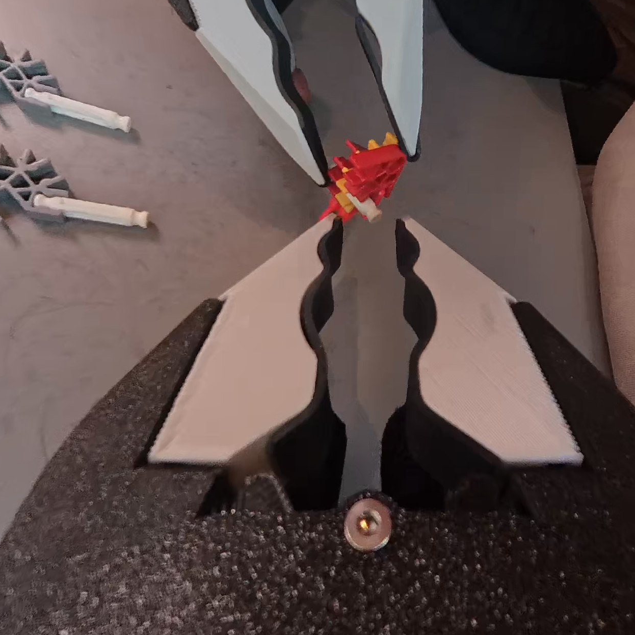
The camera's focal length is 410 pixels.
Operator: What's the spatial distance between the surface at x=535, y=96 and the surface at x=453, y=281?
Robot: My estimate is 9.9 in.
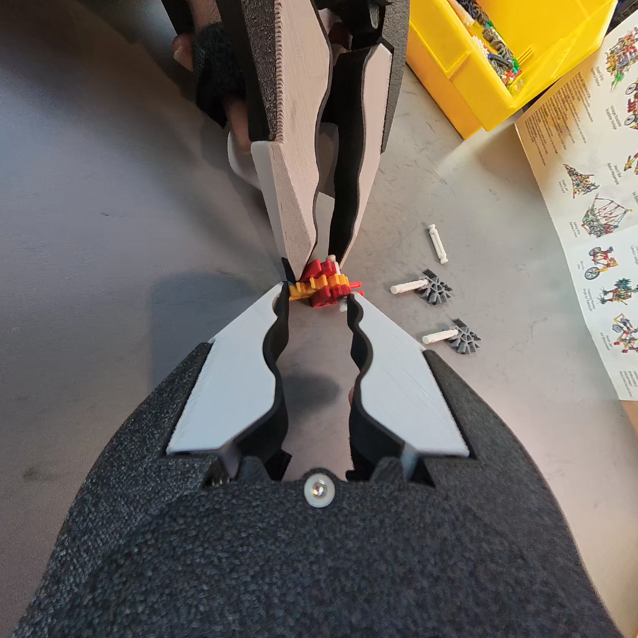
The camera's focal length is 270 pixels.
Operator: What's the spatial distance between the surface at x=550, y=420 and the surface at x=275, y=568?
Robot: My estimate is 11.8 in.
